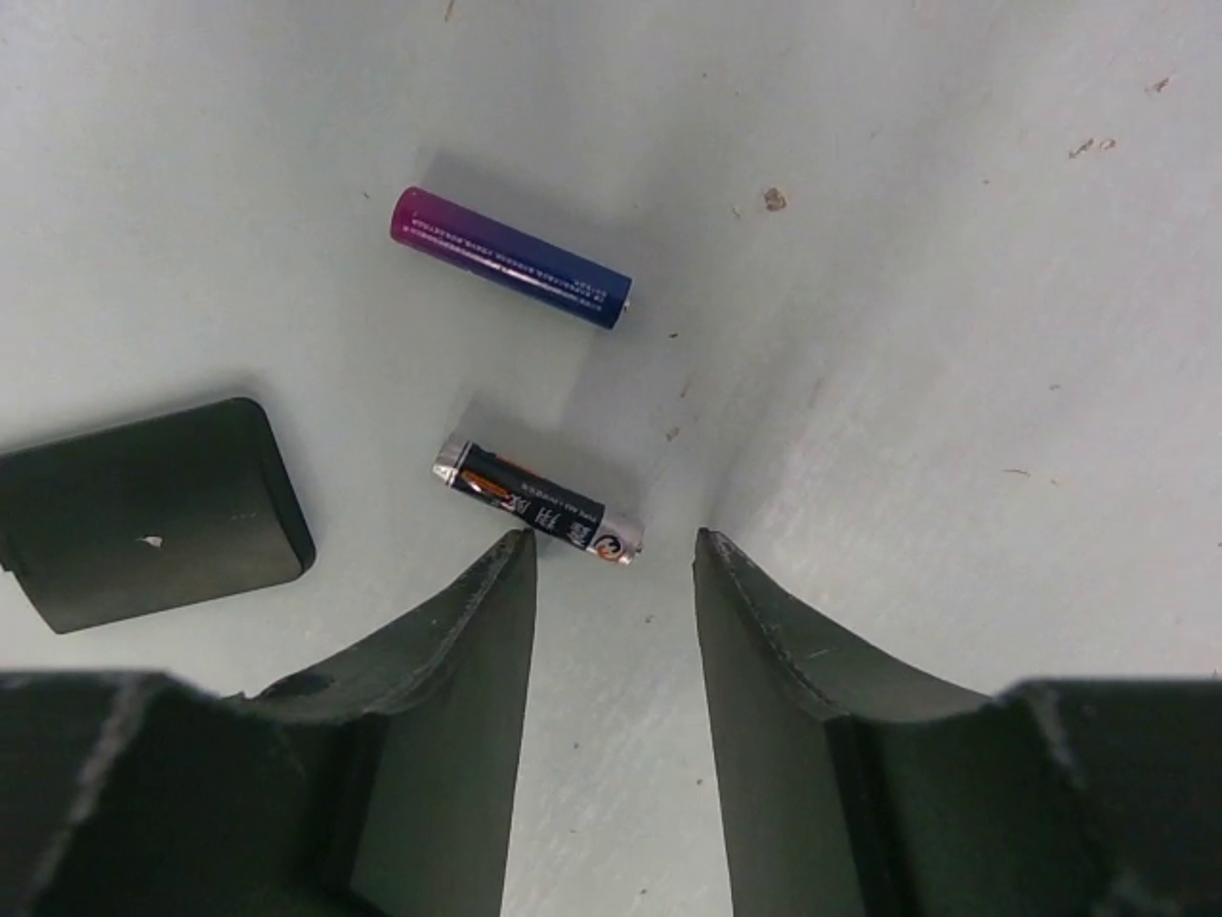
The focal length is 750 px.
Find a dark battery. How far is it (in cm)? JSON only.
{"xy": [535, 501], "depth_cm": 14.3}
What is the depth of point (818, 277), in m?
0.140
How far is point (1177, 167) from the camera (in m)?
0.136
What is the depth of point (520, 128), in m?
0.132
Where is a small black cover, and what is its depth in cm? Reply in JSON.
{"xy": [151, 512], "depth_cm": 14.2}
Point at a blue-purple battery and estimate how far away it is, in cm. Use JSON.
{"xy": [508, 256], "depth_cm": 13.0}
